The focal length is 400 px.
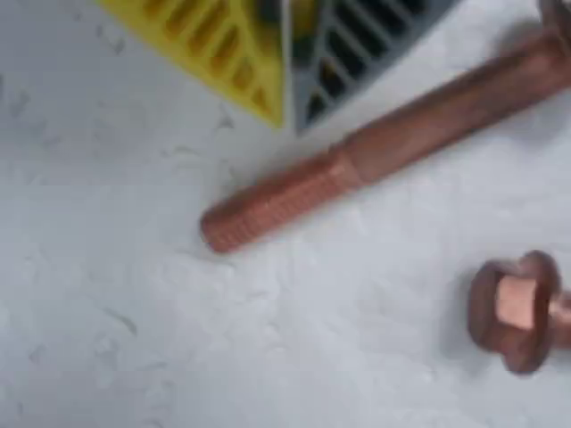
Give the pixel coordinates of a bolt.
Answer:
[375,156]

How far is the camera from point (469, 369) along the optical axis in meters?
0.146
